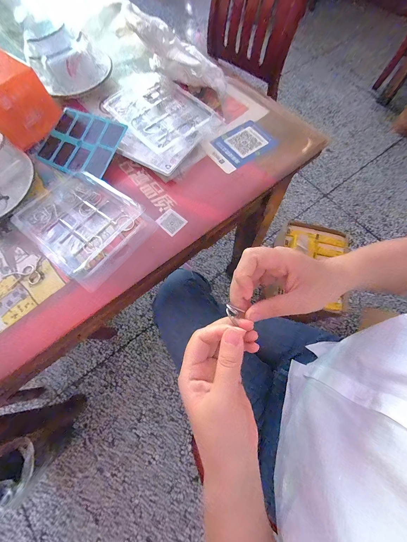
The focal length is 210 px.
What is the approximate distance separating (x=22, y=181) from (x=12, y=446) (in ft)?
2.528

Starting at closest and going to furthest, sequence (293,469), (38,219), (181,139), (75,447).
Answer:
(293,469) → (38,219) → (181,139) → (75,447)

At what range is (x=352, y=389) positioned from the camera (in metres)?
0.229

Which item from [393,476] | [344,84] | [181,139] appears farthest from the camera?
[344,84]

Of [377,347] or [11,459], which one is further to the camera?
[11,459]

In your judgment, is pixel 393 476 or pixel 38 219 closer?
pixel 393 476

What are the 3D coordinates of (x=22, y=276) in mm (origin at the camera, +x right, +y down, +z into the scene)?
(-252, 8, 298)

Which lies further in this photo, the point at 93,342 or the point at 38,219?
the point at 93,342

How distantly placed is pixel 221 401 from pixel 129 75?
24.39 inches

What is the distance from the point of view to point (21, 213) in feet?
1.061

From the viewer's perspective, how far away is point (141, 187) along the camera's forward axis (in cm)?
35.6

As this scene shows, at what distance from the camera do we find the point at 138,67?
448mm

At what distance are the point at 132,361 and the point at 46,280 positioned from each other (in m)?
0.754

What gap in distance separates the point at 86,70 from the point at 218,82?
248 mm

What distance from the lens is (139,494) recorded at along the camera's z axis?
2.542 feet

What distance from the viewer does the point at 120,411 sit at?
87.8 cm

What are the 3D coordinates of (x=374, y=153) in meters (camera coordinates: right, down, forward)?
(1.145, -0.792, 1.432)

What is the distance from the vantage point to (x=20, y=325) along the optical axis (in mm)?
277

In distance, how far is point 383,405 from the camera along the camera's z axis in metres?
0.194

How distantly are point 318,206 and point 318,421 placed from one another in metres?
1.273

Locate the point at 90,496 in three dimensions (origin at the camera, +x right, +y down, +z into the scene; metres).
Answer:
(-0.411, 0.821, 0.775)

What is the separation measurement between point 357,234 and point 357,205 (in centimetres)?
22.0

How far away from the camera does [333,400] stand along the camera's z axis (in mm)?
236
